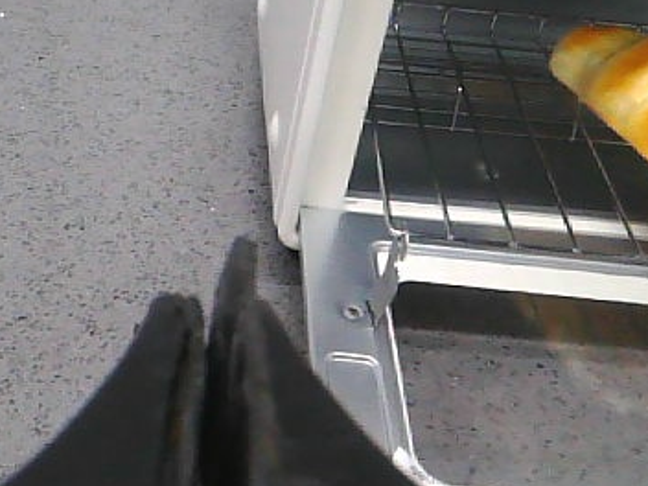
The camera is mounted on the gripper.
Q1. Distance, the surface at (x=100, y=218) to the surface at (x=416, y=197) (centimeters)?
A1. Taking depth into account, the surface at (x=100, y=218) and the surface at (x=416, y=197) are 14.4 cm apart.

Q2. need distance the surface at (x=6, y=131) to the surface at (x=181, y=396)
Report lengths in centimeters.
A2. The surface at (x=6, y=131) and the surface at (x=181, y=396) are 38.7 cm apart.

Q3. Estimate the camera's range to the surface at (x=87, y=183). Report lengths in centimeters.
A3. The surface at (x=87, y=183) lies at roughly 42.6 cm from the camera.

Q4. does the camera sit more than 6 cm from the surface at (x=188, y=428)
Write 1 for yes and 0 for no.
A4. 1

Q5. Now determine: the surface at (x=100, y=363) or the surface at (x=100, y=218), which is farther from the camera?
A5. Given the surface at (x=100, y=363) and the surface at (x=100, y=218), the farther one from the lens is the surface at (x=100, y=218).

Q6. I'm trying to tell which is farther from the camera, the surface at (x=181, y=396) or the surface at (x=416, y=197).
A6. Between the surface at (x=416, y=197) and the surface at (x=181, y=396), the one that lies farther from the camera is the surface at (x=416, y=197).

